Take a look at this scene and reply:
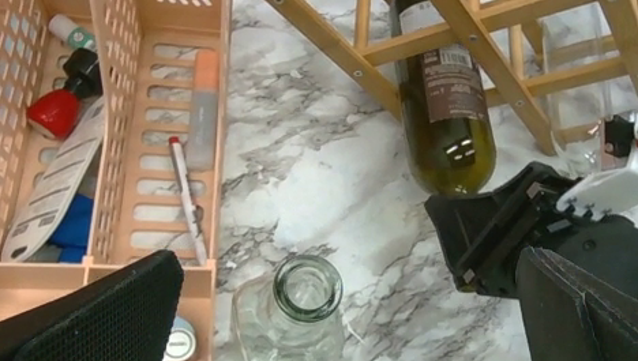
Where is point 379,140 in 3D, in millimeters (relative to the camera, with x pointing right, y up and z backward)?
(61, 39, -584)

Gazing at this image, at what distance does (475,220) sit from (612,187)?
99 millimetres

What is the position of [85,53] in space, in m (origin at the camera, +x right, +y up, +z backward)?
(-0.198, 0.108, -0.526)

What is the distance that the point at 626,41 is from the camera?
435 millimetres

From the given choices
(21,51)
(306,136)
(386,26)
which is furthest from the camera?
(386,26)

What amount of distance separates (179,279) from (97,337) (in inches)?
1.85

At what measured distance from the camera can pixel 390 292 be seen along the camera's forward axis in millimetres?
523

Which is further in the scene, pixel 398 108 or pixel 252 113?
pixel 252 113

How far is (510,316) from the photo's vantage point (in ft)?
1.74

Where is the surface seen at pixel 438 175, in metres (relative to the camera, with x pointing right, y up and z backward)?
(0.098, 0.004, -0.474)

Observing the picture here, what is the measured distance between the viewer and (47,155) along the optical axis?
526 mm

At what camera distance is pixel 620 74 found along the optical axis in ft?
1.58

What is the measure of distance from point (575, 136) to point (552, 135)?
0.126 feet

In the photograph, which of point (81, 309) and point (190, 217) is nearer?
point (81, 309)

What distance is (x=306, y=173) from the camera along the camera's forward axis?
55.8 cm

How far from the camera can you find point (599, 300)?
0.10 metres

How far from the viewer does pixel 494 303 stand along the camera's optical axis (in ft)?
1.75

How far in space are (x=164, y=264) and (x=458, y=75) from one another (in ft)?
1.27

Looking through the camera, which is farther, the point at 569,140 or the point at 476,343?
the point at 569,140

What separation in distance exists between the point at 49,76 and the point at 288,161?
0.22m

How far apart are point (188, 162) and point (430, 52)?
0.755ft

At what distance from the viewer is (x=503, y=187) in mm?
390

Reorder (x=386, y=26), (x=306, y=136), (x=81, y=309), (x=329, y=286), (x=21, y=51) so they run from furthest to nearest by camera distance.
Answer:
(x=386, y=26), (x=306, y=136), (x=21, y=51), (x=329, y=286), (x=81, y=309)
